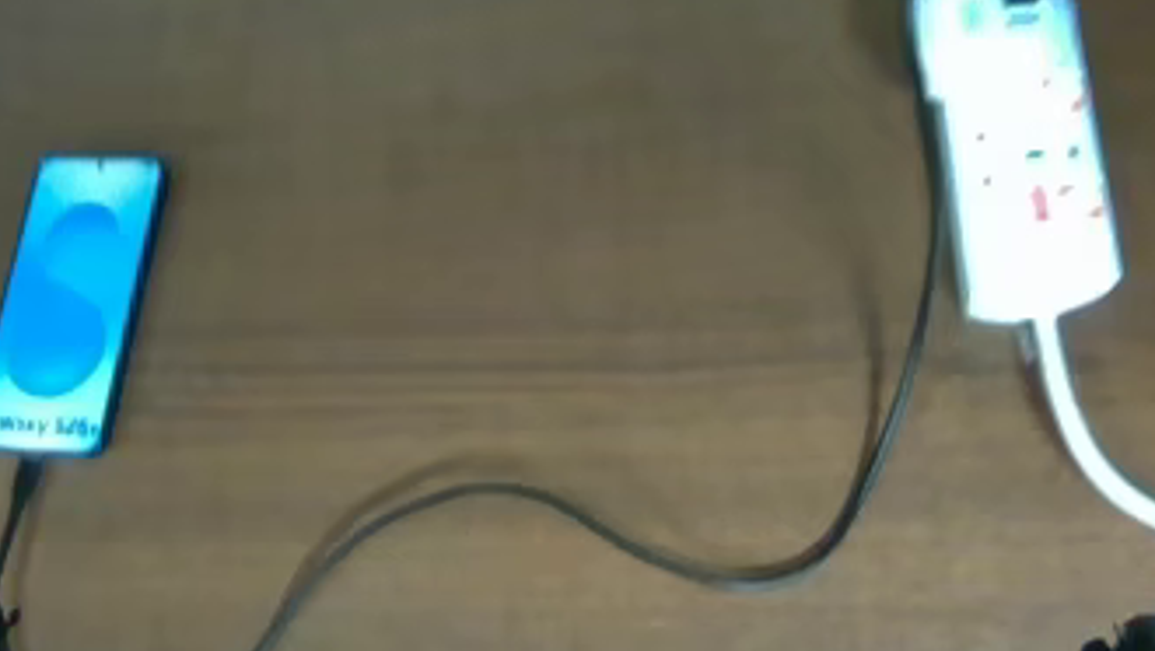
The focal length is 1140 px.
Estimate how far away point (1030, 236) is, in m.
0.501
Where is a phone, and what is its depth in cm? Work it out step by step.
Location: (54, 372)
Opposite edges: (33, 453), (106, 158)
Span in pixels = sqrt((106 - 33)^2 + (453 - 158)^2) = 304 px
Real span ≈ 15.6 cm
Depth = focal length * real span / span in pixels = 1140 * 15.6 / 304 = 58.5 cm
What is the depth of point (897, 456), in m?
0.499
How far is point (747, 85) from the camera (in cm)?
57.5
